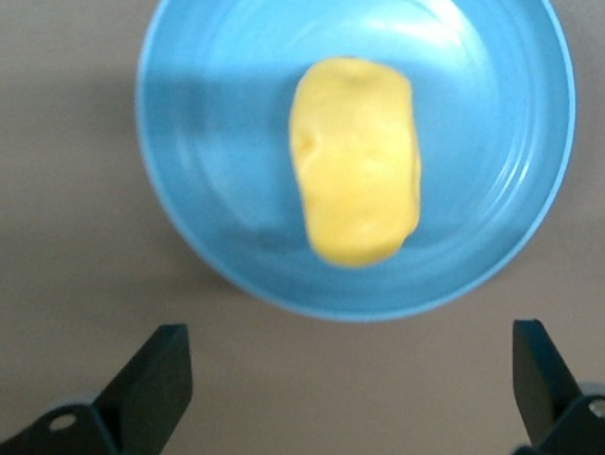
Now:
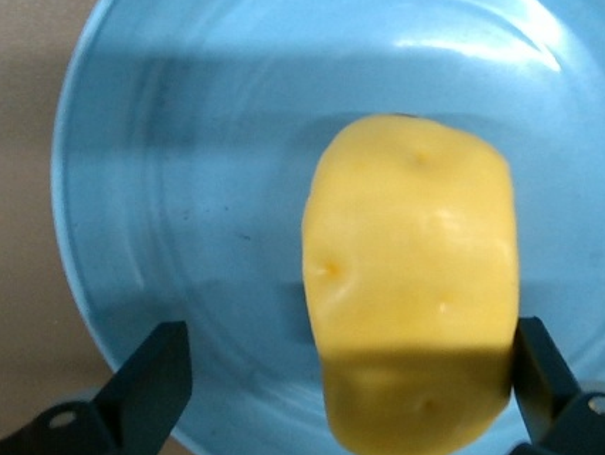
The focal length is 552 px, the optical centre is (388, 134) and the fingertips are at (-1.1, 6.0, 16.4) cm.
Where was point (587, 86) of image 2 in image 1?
[467, 39]
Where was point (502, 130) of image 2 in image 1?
[414, 69]
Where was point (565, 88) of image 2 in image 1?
[454, 41]
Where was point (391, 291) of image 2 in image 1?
[340, 151]
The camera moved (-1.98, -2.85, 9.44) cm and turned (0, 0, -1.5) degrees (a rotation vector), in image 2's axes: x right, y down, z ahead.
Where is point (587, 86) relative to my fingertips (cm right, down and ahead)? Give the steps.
Match in image 1: (467, 39)
Lens distortion: small
Corrected for the turn = (467, 39) rotated by (0, 0, 1.5) degrees = (469, 41)
Parallax in x = 469 - 587 = -118 px
Pixels from centre = 469 - 388 = 81 px
Depth = (focal length * move right - pixels from centre * move ahead) / parallax = (552 * (-1.98) - 81 * 9.44) / (-118) = (-1092.96 - 764.64) / (-118) = -1857.6 / (-118) = 15.7 cm
Right of the camera = (x - centre x) * depth / focal length = (587 - 388) * 15.7 / 552 = 5.7 cm
Down from the camera = (y - centre y) * depth / focal length = (86 - 134) * 15.7 / 552 = -1.4 cm
From the fingertips = (right, down, depth) - fingertips = (5.7, -1.4, 15.7) - (-1.1, 6.0, 16.4) = (6.8, -7.4, -0.7) cm
Between the fingers? no
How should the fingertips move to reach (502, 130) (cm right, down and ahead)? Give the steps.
Match in image 1: (414, 69)
Lens distortion: small
Corrected for the turn = (414, 69) rotated by (0, 0, 1.5) degrees = (416, 70)
Parallax in x = 416 - 502 = -86 px
Pixels from centre = 416 - 388 = 28 px
Depth = (focal length * move right - pixels from centre * move ahead) / parallax = (552 * (-1.98) - 28 * 9.44) / (-86) = (-1092.96 - 264.32) / (-86) = -1357.28 / (-86) = 15.8 cm
Right of the camera = (x - centre x) * depth / focal length = (502 - 388) * 15.8 / 552 = 3.3 cm
Down from the camera = (y - centre y) * depth / focal length = (130 - 134) * 15.8 / 552 = -0.1 cm
From the fingertips = (right, down, depth) - fingertips = (3.3, -0.1, 15.8) - (-1.1, 6.0, 16.4) = (4.4, -6.1, -0.6) cm
Between the fingers? no
